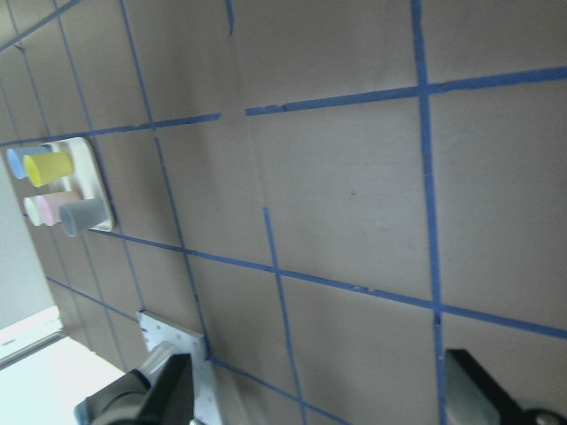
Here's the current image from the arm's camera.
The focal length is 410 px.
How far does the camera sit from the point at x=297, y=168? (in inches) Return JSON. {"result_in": 21.1}
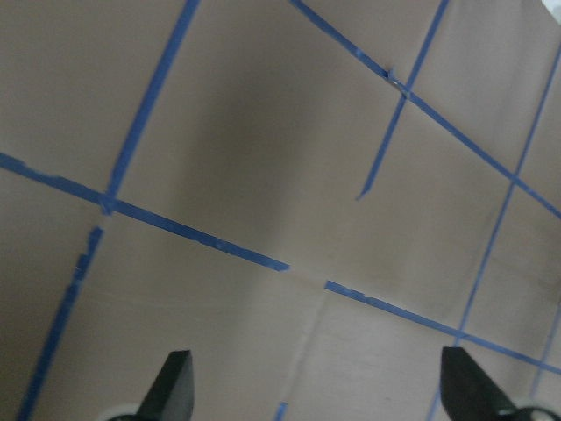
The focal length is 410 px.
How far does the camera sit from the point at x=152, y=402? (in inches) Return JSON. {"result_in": 4.5}
